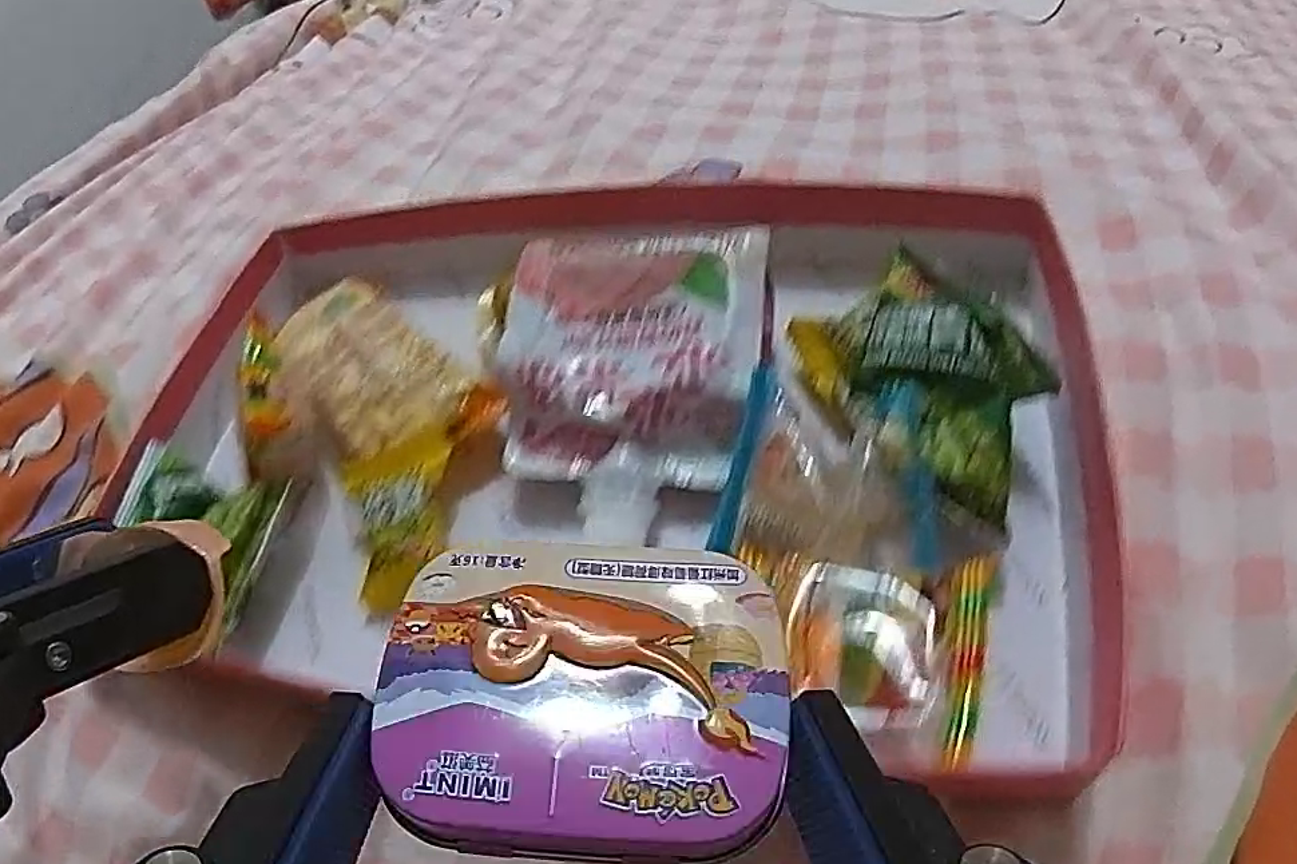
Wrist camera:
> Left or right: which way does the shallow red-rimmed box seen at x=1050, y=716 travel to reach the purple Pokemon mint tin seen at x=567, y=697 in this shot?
left
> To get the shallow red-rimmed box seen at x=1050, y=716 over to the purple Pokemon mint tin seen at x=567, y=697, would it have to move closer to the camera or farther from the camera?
closer
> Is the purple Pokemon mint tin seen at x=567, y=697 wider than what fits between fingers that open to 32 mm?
yep
